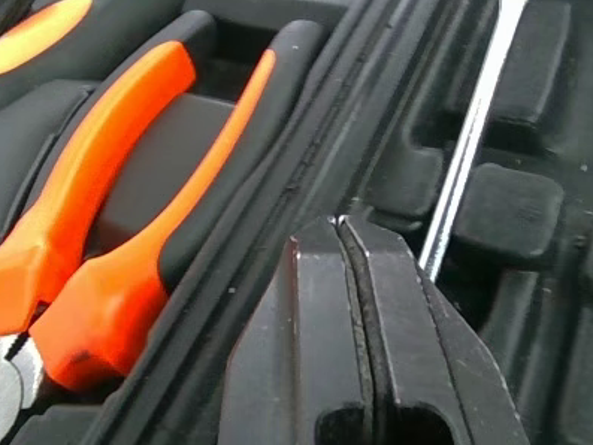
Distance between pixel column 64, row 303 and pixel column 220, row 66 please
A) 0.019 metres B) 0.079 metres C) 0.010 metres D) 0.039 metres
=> B) 0.079 metres
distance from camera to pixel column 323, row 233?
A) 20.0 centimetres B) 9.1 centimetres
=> B) 9.1 centimetres
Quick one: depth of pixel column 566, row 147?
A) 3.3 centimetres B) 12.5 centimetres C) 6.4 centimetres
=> B) 12.5 centimetres
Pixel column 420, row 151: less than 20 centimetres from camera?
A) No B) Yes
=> B) Yes
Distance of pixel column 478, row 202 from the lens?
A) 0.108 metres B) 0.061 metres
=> A) 0.108 metres
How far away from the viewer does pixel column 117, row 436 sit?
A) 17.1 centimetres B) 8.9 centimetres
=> B) 8.9 centimetres
